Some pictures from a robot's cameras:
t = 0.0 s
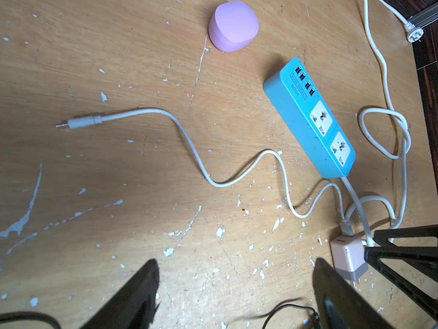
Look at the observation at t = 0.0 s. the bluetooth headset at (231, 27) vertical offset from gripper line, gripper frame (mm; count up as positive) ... 110
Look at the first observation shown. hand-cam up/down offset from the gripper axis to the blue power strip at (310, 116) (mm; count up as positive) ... 22
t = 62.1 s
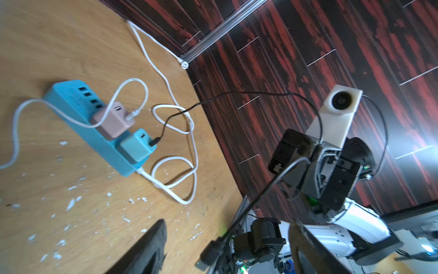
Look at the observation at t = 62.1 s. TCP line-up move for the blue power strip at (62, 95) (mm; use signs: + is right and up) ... [-225, 43]
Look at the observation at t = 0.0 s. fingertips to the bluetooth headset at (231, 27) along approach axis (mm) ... 177
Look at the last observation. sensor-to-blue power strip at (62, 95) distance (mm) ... 212
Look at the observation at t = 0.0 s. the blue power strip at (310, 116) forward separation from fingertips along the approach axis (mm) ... 173
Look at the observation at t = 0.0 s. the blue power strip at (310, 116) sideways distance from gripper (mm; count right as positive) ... 97
